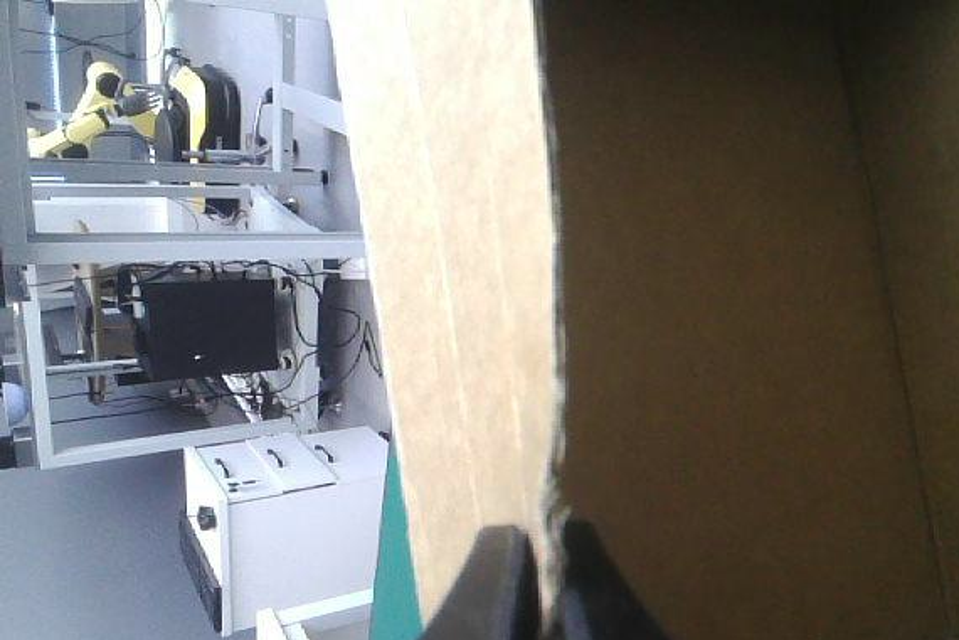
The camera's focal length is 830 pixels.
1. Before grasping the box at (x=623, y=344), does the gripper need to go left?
nope
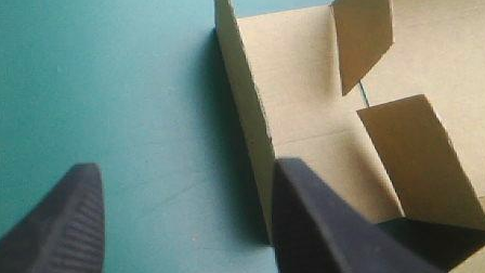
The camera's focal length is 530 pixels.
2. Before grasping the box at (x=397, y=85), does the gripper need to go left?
nope
